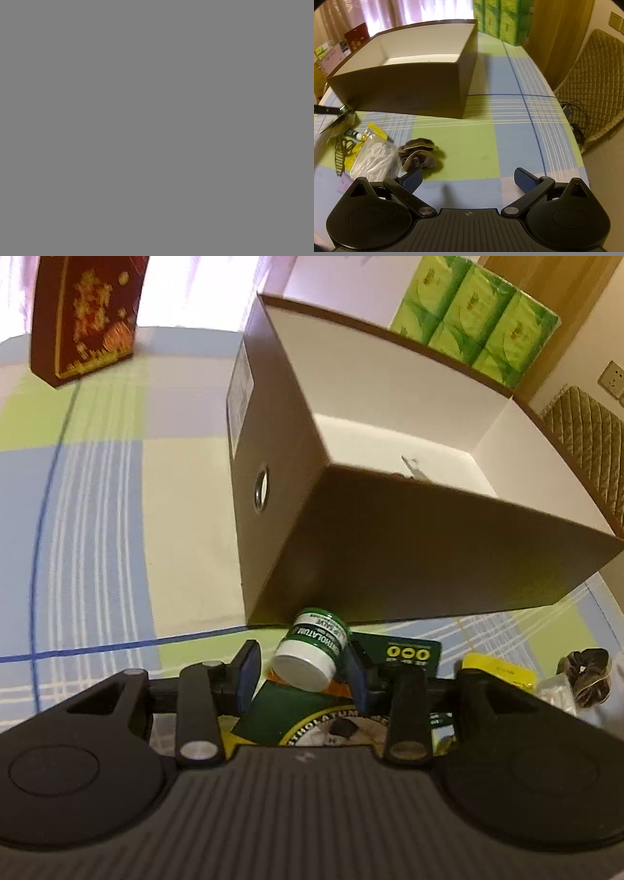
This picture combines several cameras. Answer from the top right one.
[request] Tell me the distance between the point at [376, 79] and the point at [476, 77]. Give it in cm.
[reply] 22.1 cm
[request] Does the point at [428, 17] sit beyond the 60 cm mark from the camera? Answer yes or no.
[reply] yes
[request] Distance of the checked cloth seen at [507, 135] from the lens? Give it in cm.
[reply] 24.2 cm
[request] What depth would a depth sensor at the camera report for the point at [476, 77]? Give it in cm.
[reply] 32.8 cm
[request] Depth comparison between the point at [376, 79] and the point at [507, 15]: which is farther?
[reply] the point at [507, 15]
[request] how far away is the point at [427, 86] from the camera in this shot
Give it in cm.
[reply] 20.5 cm
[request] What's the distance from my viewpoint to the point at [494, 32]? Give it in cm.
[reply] 45.6 cm
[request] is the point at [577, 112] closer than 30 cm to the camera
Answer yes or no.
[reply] no
